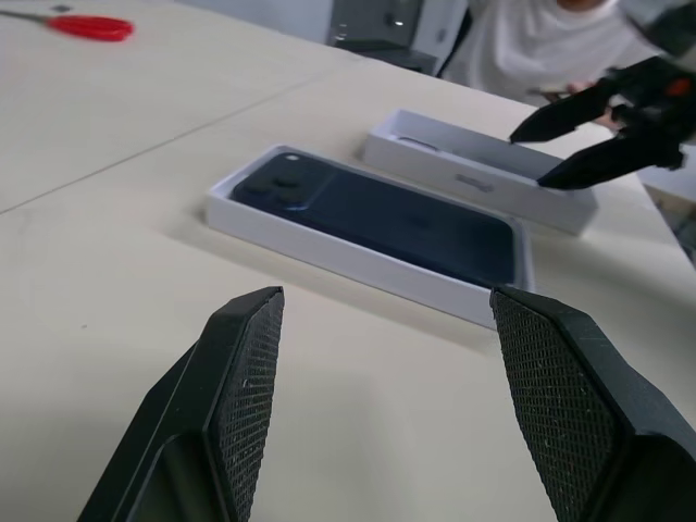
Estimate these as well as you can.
How much distance lies between the surface at (585, 376) and the surface at (269, 175), point to point? Round it. Use a full sentence.
The surface at (585, 376) and the surface at (269, 175) are 0.21 meters apart.
How much distance lies between the surface at (332, 163) and the surface at (343, 225), point to point? Round it. Reply in plain English.
Straight-line distance, the surface at (332, 163) to the surface at (343, 225): 0.08 meters.
From this vantage point, how far off is the surface at (603, 393)? Round it. Use a full sentence.
The surface at (603, 393) sits 0.06 meters from the camera.
How far from the camera would you say the surface at (269, 175) is? Round it. Use a full sentence.
From the viewpoint of this photo, the surface at (269, 175) is 0.25 meters away.
Where along the depth axis is the surface at (402, 306), counting from the camera? Round it. Use a full sentence.
The surface at (402, 306) appears at a camera distance of 0.21 meters.
What is the Euclidean distance between the surface at (184, 149) and the surface at (603, 393)? Round it. Use a full sentence.
The segment joining the surface at (184, 149) and the surface at (603, 393) has a length of 0.31 meters.
